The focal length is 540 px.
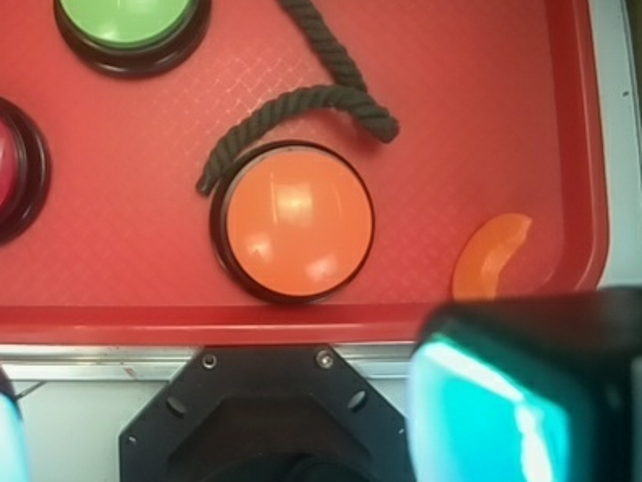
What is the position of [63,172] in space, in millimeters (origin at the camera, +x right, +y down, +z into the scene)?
(-138, -36, 271)

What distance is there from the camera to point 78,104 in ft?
0.893

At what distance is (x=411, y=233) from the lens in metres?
0.310

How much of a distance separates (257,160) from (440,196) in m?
0.111

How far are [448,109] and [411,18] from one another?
0.057 m

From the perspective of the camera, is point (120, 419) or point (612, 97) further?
point (612, 97)

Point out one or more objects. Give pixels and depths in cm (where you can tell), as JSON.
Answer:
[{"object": "rope", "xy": [308, 101]}, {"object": "orange button", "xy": [293, 219], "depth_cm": 25.9}]

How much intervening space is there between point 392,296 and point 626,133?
180 millimetres

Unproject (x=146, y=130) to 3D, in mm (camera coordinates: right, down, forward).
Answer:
(-94, -60, 280)

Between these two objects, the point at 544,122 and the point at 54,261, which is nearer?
the point at 54,261

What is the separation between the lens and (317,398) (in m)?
0.271

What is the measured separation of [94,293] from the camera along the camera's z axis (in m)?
0.275

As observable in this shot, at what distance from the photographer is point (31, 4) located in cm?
26.6

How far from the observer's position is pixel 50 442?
0.897 ft

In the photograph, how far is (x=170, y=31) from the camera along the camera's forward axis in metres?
0.257

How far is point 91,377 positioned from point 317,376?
121 millimetres

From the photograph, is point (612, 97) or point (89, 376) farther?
point (612, 97)

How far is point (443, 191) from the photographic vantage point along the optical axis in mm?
314
